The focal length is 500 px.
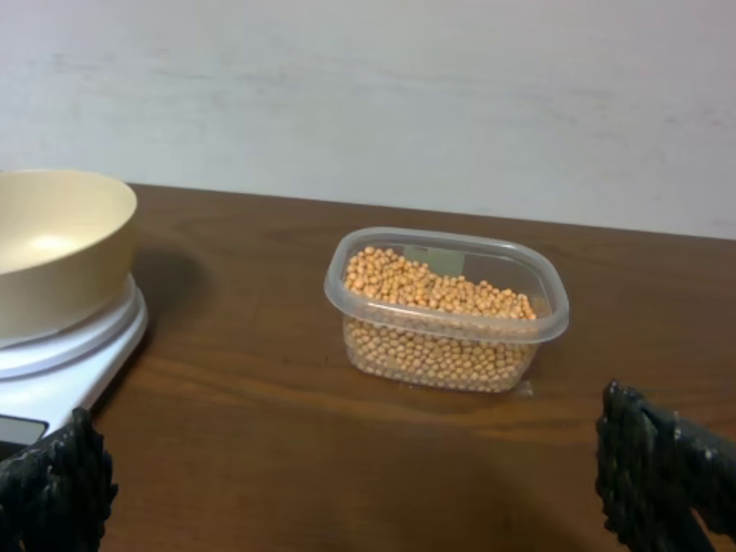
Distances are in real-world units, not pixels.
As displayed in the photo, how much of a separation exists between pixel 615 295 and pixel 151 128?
0.544 meters

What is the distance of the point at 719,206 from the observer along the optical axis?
586 mm

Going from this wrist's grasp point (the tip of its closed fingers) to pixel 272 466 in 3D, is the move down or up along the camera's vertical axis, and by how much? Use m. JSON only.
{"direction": "down", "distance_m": 0.076}

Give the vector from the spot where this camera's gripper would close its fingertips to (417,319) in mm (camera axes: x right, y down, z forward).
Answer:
(35, -8, 205)

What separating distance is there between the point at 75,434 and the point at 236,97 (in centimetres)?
53.6

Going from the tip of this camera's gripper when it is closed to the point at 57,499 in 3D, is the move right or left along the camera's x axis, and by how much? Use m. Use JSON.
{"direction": "left", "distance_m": 0.048}

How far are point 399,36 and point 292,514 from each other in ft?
1.518

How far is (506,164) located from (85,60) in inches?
19.74

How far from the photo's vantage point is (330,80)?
1.790 feet

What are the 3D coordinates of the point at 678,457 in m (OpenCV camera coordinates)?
(0.045, 0.027, 0.075)

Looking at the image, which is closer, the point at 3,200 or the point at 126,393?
the point at 126,393

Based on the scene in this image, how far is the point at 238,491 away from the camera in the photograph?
10.61 inches

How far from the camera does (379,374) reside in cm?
34.9

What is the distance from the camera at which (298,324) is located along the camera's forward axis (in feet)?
1.319

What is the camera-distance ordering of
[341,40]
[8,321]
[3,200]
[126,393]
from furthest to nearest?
[341,40]
[3,200]
[126,393]
[8,321]

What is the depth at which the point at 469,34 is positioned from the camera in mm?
515

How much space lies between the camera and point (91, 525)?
0.093 metres

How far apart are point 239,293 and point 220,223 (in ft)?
0.485

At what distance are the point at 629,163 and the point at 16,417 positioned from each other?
2.003ft

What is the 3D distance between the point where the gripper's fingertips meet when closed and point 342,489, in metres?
0.201

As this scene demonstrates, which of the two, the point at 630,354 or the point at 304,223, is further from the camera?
the point at 304,223

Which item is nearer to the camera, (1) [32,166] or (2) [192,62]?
(2) [192,62]

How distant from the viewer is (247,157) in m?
0.596

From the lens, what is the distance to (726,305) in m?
0.477

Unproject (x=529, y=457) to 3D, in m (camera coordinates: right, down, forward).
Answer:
(0.097, 0.110, 0.307)

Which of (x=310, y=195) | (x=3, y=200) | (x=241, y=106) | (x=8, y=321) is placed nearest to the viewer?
(x=8, y=321)

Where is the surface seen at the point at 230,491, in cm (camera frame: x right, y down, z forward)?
(-7.6, 11.8, 26.9)
